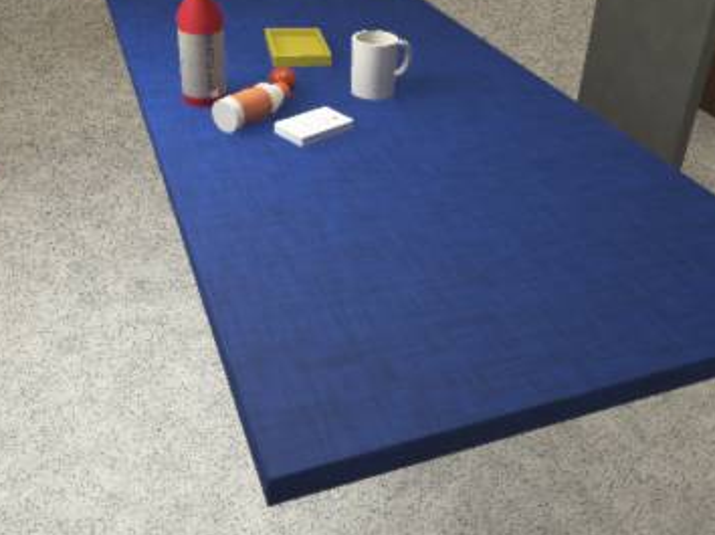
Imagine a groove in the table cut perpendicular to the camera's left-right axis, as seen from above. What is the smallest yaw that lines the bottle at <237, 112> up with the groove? 34 degrees
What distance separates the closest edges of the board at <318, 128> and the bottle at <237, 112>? 30 mm
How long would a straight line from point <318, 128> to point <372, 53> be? 174 mm
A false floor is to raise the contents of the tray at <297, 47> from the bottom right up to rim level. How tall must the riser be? 14 mm
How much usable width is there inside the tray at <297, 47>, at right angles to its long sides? 88 mm
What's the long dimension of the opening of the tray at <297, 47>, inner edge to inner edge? 141 mm
